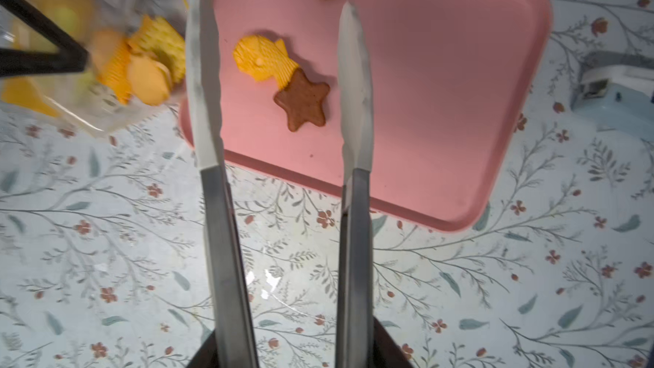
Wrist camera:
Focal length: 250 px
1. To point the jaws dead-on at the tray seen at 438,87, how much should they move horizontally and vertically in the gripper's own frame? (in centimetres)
Right 12.8cm, up 6.4cm
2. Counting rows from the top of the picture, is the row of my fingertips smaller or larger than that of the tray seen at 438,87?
Larger
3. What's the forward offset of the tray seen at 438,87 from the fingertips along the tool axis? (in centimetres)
Approx. 19.1cm
